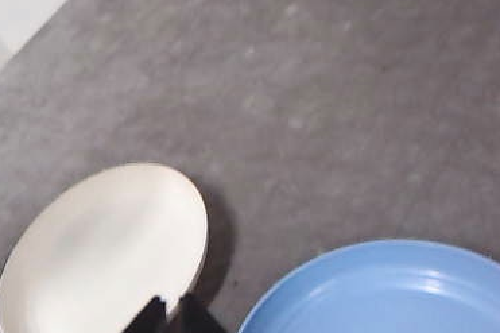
left/right shift for the white plate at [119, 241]: 45 mm to the left
the white plate forward offset from the fingertips along the gripper's pointing direction: 369 mm
